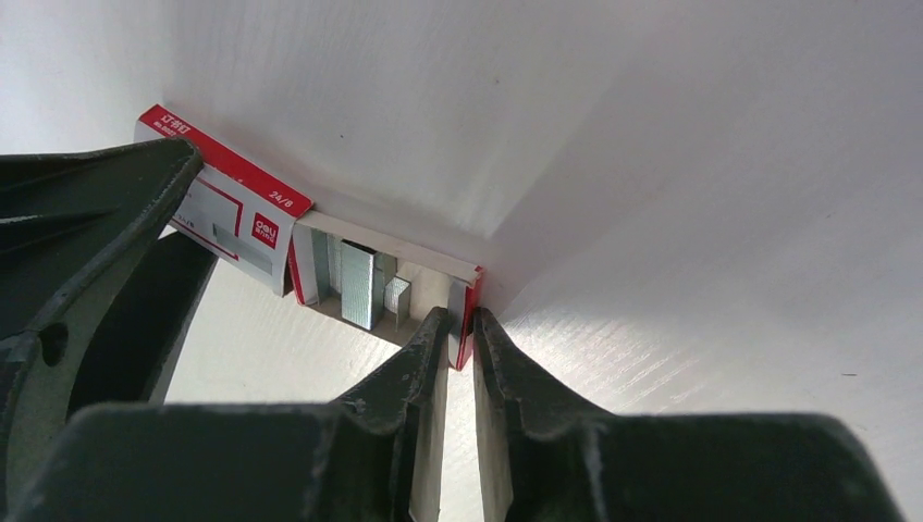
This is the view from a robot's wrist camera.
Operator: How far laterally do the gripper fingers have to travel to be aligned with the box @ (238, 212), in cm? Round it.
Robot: Just about 7 centimeters left.
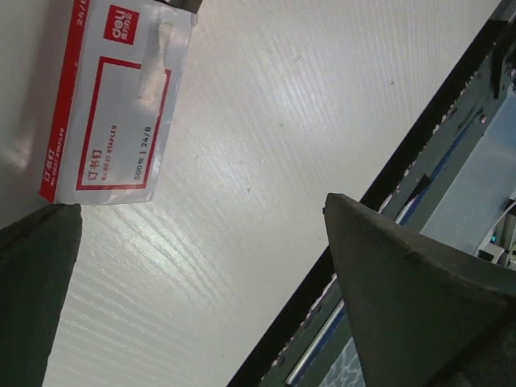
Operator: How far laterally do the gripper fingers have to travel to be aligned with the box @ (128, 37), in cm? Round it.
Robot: Just about 2 centimeters left.
